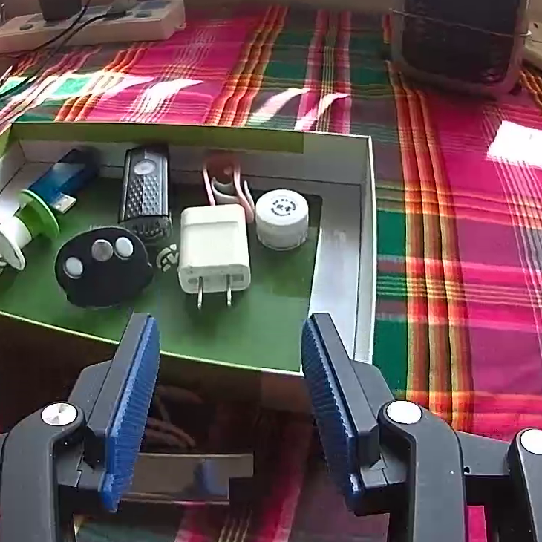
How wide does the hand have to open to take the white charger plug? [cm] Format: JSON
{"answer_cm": 3.3}
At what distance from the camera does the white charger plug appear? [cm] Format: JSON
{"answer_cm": 21.1}
